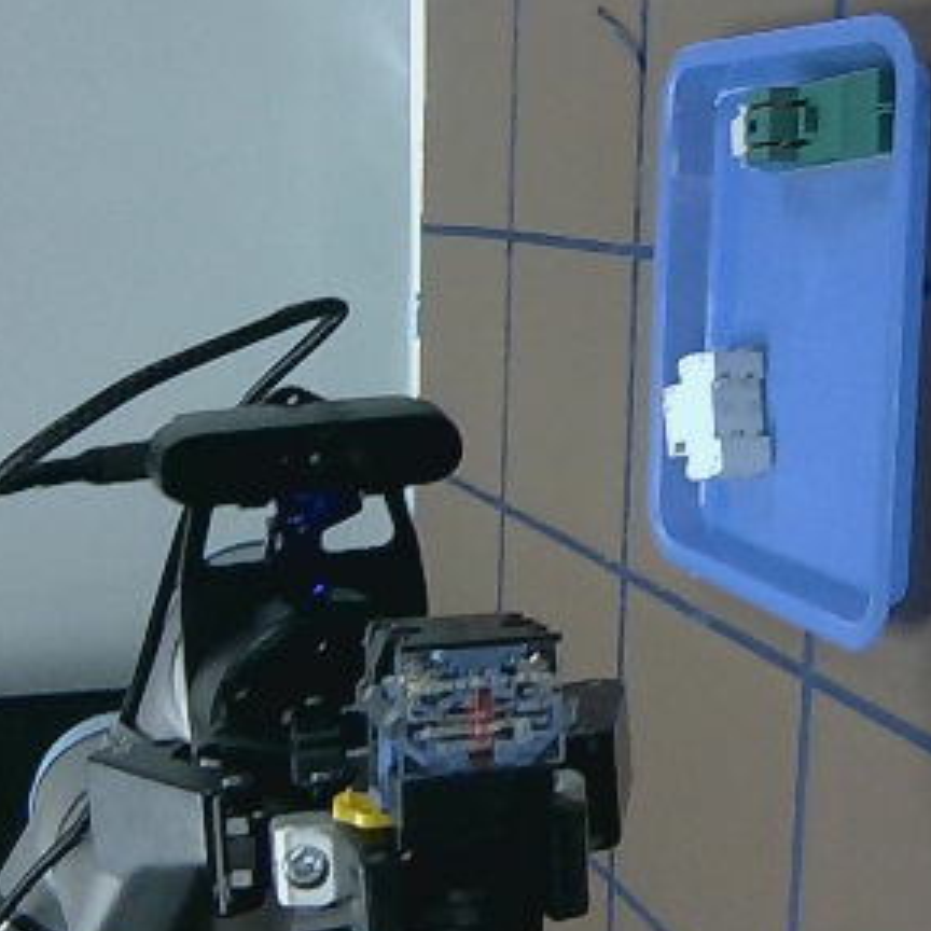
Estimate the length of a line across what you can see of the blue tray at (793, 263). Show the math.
Actual size ≈ 33.2 cm
Edge pixels: (775, 612), (799, 31)
Size in the image = √((799 − 775)² + (612 − 31)²) = 581 px
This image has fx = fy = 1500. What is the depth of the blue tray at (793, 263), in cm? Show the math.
Depth = focal length × actual size / size in the image = 1500 × 33.2 / 581 = 85.7 cm
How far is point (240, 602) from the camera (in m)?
0.420
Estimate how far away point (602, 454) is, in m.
1.128
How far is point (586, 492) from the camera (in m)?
1.153
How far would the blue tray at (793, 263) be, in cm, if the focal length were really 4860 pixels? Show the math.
Depth = focal length × actual size / size in the image = 4860 × 33.2 / 581 = 277.7 cm
